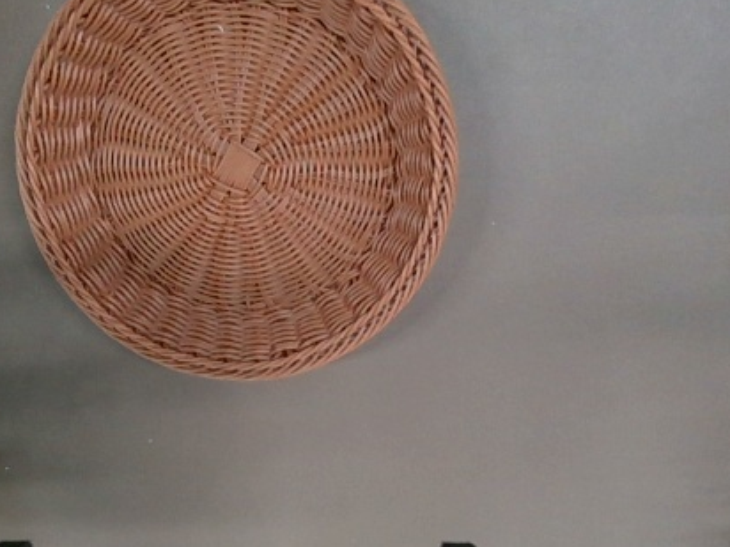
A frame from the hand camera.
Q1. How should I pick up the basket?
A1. Grip it by the woven rim.

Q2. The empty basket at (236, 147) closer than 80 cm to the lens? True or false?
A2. True.

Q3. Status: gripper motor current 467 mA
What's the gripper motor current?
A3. 467 mA

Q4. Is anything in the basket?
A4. No, the basket is empty.

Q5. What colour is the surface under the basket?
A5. The surface is grey.

